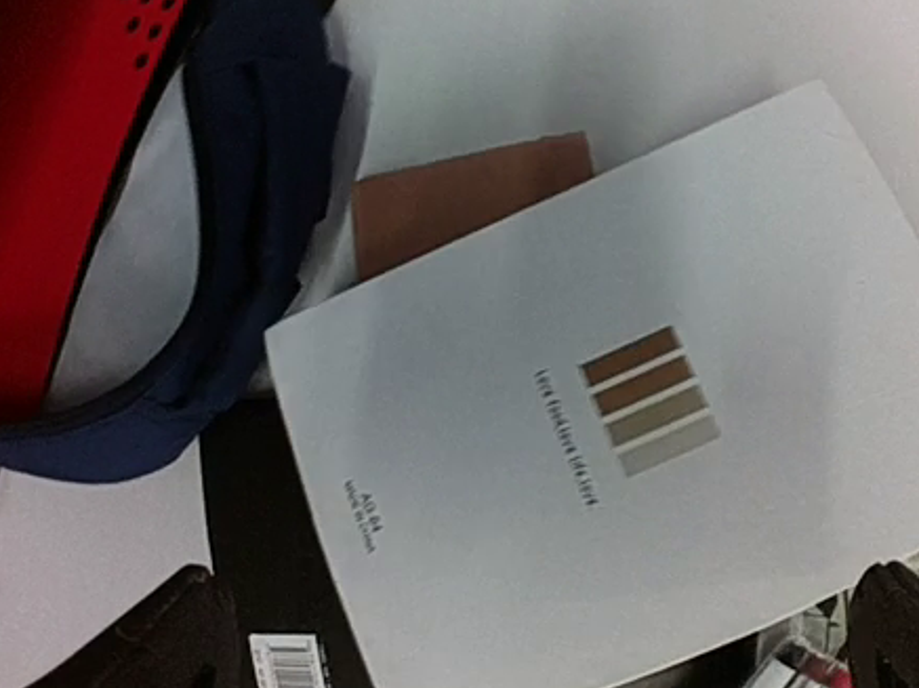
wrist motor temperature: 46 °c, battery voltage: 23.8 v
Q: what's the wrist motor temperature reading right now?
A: 46 °c
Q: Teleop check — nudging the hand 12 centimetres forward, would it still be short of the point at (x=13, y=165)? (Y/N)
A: Y.
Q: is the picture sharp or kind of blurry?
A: it's a bit soft and grainy, so the small print is hard to read.
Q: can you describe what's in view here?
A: a white book or booklet with four brown-to-beige stripes on its cover lies at an angle, with a brown piece sticking out from behind it. there's a red object and some dark blue fabric on the left, and a barcode on something near the bottom. dark gripper fingers poke in at the two lower corners.
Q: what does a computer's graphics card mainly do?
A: it handles rendering images and video so they can be shown on a screen.
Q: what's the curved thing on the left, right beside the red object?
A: it's a dark blue band or strap that looks like fabric.
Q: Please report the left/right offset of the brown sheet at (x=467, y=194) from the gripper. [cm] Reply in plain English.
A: The lateral shift required before the jaws line up with the brown sheet at (x=467, y=194) is 3.8 centimetres to the left.
